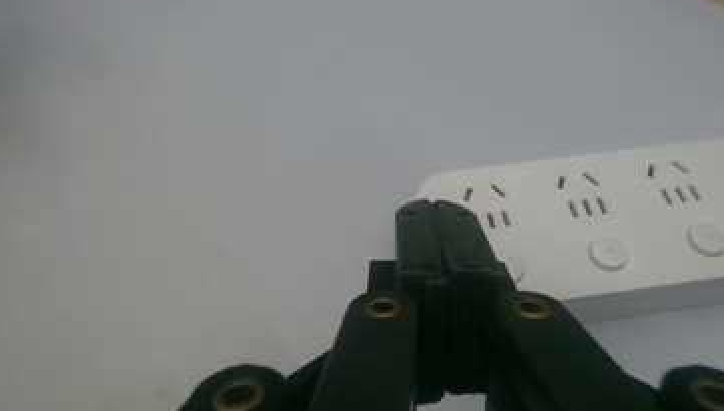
Question: The power strip at column 652, row 225: less than 9 centimeters from camera? Yes or no?
Answer: No.

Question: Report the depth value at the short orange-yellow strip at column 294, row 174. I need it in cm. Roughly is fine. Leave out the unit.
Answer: Not in the image.

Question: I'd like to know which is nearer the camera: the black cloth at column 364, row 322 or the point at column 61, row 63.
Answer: Not visible.

